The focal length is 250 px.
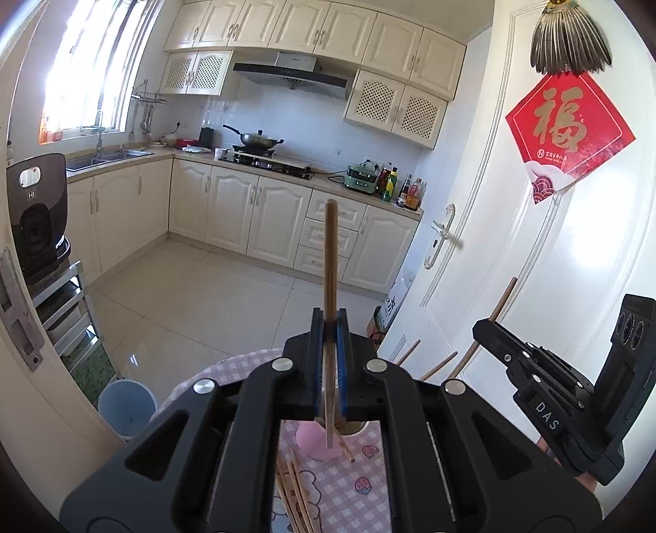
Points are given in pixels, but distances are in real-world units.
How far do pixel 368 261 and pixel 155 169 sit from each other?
1793 mm

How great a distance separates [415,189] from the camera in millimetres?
1813

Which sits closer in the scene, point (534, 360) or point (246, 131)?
point (534, 360)

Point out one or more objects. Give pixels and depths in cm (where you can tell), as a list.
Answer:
- blue bin [127,404]
- white door [545,263]: 39.7 cm
- pink checked tablecloth [357,504]
- dark appliance [39,213]

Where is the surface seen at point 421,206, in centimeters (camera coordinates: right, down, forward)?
(69.3, -35.6, 181.8)

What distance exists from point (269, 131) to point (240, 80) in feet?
2.038

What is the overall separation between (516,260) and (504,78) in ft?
1.942

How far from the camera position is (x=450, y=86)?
1472 mm

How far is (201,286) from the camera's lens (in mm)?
1568

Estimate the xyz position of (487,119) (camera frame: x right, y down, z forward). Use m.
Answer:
(0.509, -0.430, 0.620)

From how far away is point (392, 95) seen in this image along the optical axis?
5.377 feet

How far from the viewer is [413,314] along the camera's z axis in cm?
89.5

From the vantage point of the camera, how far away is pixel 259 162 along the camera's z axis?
1.814 meters

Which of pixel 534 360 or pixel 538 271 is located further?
pixel 538 271

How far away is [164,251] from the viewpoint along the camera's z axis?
176.0 centimetres

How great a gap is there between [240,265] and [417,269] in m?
1.335

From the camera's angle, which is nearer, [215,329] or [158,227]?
[215,329]

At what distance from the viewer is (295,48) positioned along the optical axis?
142.8 cm
